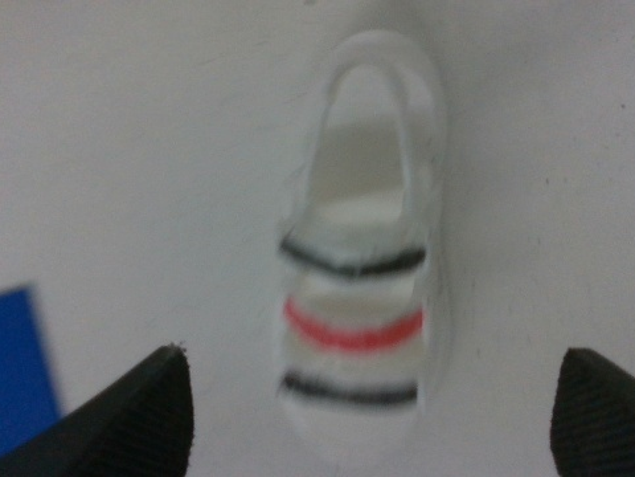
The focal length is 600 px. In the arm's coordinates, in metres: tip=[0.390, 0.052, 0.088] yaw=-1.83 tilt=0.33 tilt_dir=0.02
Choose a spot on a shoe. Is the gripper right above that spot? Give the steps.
Shoe: at (361, 265)
Where the gripper would land: (373, 354)
Error right in the image ~ -0.004 m
Error up in the image ~ 0.023 m
Image right, in the arm's axes = (cos(yaw), sin(yaw)) = (cos(-1.83), sin(-1.83)) = (-0.256, -0.967)
Image up, in the arm's axes = (-sin(yaw), cos(yaw)) = (0.967, -0.256)
Move = error right * image right + error up * image up = -0.004 * (-0.256, -0.967) + 0.023 * (0.967, -0.256) = (0.023, -0.002) m
Target = tip + move = (0.390, 0.052) + (0.023, -0.002) = (0.413, 0.050) m
Length of the move = sqrt(0.023**2 + (-0.002)**2) = 0.023 m
Lined up (within 0.02 m)? 0.023 >= 0.02, so no
